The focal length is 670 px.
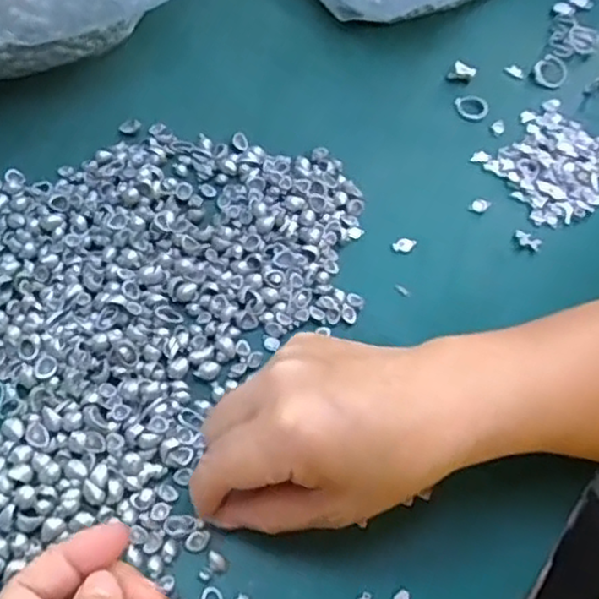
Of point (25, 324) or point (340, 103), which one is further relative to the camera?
point (340, 103)

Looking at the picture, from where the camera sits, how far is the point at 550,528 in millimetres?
346

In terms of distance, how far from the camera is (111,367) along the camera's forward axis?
335 millimetres

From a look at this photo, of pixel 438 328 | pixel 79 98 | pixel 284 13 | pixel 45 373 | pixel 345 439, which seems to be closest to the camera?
pixel 345 439

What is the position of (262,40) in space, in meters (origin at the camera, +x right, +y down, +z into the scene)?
(-0.030, -0.196, 0.495)

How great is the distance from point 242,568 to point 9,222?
0.222 m

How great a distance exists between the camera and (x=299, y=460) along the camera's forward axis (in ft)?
0.855

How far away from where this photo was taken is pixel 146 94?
457mm

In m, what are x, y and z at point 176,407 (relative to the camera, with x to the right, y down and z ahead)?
(-0.063, 0.052, 0.333)

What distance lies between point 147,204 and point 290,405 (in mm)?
180

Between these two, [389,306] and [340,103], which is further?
[340,103]

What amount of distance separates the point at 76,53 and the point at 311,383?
0.306 m

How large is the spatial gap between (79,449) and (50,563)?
0.256 feet

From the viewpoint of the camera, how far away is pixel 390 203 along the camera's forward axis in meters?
0.425

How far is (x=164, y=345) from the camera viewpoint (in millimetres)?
348

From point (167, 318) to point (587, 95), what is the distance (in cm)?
34.4

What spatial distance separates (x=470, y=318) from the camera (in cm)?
39.6

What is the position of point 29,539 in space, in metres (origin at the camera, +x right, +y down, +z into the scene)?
(-0.120, 0.104, 0.291)

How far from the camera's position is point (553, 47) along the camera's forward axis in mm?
522

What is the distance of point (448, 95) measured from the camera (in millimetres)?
487

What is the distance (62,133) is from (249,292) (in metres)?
0.176

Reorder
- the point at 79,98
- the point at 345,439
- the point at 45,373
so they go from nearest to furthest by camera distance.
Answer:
1. the point at 345,439
2. the point at 45,373
3. the point at 79,98
